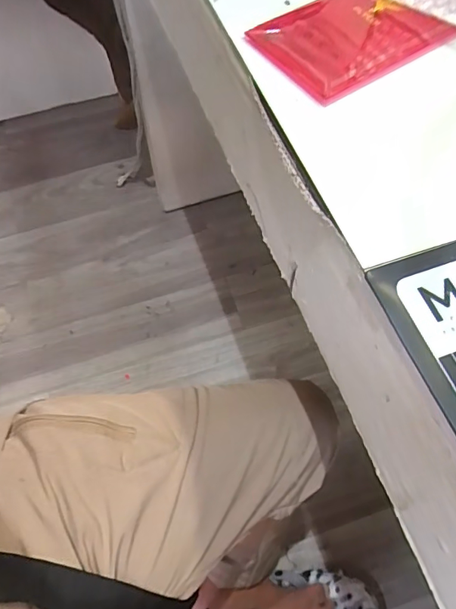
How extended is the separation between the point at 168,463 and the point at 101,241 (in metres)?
0.883

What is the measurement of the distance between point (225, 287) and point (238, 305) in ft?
0.193

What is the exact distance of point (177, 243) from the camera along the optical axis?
1.180 meters

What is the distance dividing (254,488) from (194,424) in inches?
3.53

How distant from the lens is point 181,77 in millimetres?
866

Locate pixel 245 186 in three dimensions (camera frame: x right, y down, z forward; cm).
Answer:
(1.5, -9.9, 38.5)

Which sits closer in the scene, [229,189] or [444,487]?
[444,487]

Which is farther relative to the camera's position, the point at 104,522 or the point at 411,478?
the point at 104,522

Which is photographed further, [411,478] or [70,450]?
[70,450]

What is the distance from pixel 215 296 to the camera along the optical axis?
3.670 feet

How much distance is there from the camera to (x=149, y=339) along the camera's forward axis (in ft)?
3.511

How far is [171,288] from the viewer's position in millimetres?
1133

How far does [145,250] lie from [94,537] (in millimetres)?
887

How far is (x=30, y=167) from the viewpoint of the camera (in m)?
1.274

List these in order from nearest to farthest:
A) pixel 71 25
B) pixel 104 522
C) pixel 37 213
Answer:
pixel 104 522
pixel 71 25
pixel 37 213

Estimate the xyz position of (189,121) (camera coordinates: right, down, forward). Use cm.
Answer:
(-8.7, -40.9, 101.8)

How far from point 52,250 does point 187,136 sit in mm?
449

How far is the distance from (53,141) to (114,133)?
0.204 meters

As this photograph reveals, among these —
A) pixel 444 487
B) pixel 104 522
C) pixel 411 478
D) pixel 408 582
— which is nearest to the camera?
pixel 444 487

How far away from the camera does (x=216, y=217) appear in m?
1.234

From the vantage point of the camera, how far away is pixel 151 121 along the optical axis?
3.342 ft

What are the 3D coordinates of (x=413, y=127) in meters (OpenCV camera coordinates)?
(0.115, -0.110, 0.283)

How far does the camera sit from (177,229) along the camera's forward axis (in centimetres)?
119.6
